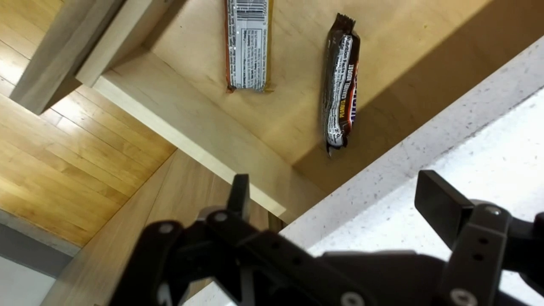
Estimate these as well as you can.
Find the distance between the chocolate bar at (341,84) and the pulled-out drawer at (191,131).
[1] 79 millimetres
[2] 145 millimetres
2
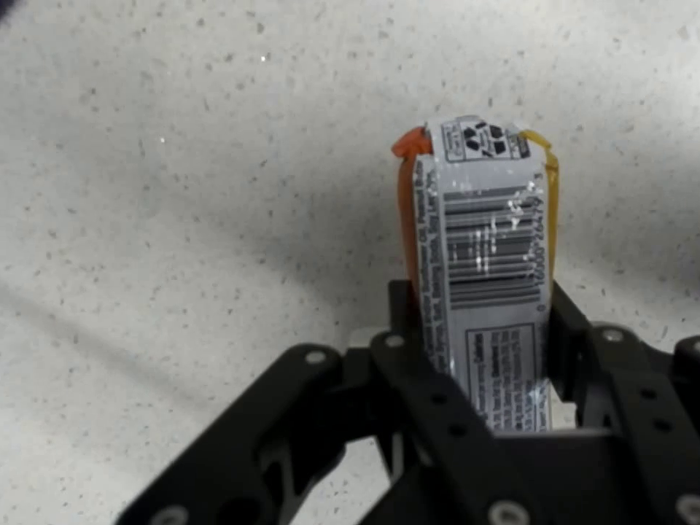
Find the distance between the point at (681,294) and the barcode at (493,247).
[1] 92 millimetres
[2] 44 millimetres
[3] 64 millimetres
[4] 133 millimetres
1
